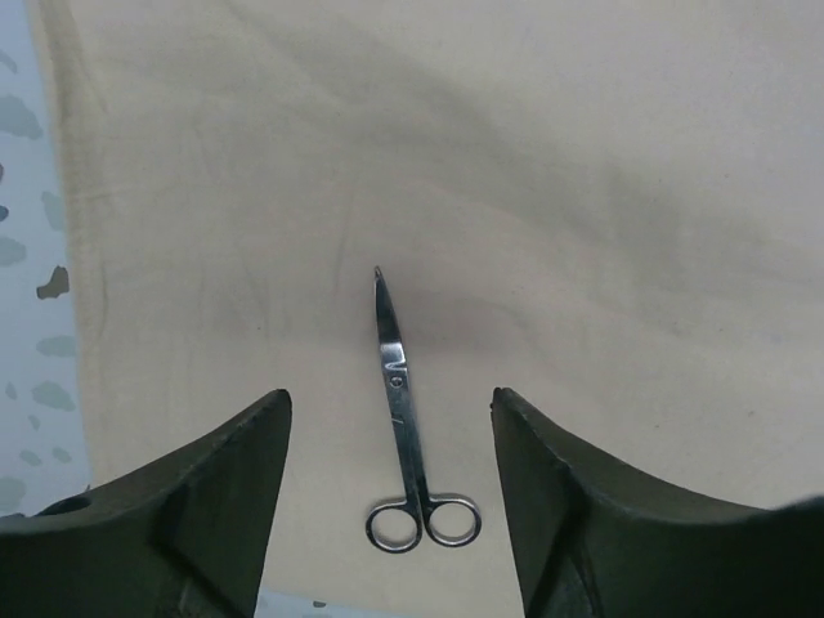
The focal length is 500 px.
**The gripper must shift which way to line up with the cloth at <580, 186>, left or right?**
right

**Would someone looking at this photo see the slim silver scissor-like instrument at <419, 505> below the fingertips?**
yes

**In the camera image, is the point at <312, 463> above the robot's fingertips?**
no

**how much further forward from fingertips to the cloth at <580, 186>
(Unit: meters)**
0.075 m

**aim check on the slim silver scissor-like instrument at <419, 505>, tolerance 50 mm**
no

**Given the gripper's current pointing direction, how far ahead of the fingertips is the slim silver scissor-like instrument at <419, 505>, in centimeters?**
0.7 cm

